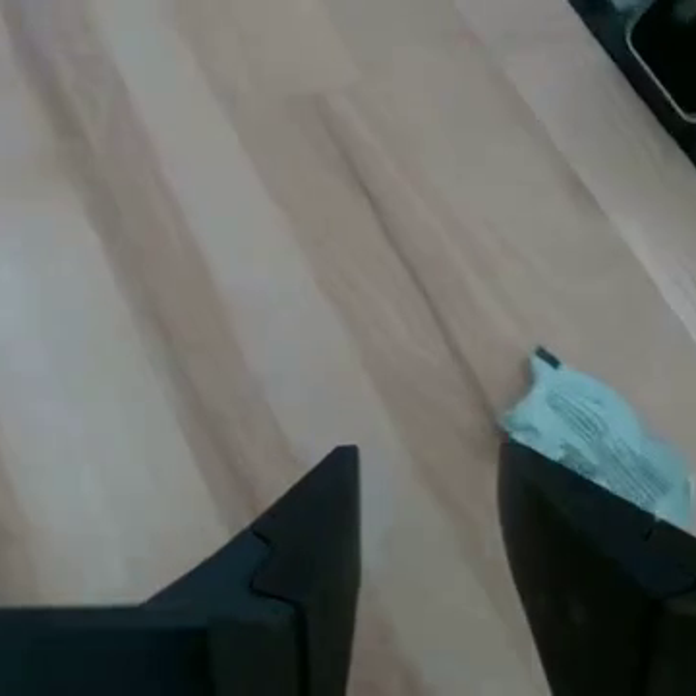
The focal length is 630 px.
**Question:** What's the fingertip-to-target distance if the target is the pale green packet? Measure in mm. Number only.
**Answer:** 76

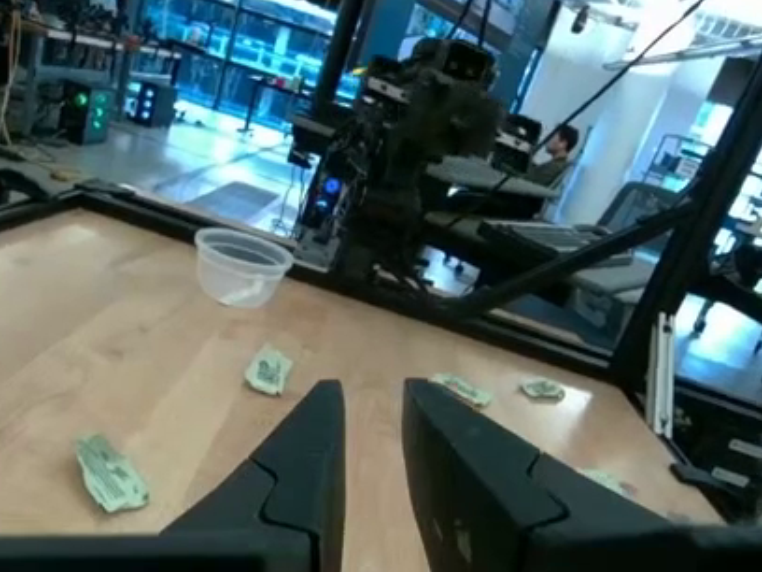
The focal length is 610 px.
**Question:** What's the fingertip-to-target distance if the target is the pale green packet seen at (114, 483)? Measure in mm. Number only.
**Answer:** 275

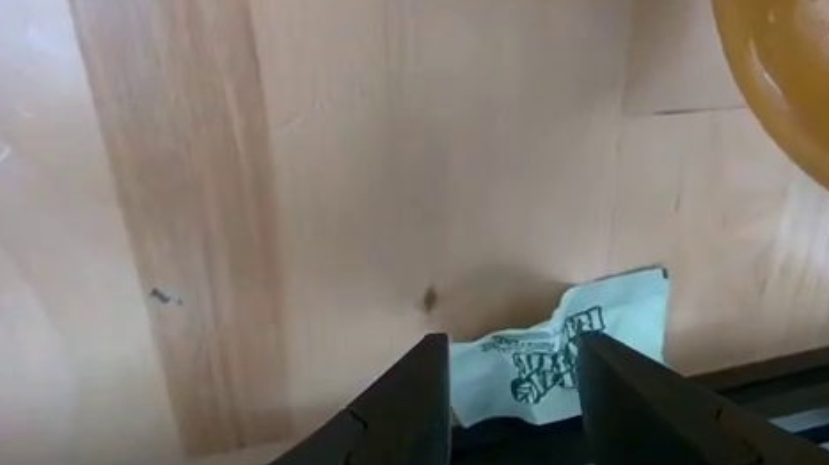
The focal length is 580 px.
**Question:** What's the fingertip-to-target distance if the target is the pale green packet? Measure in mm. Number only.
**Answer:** 29

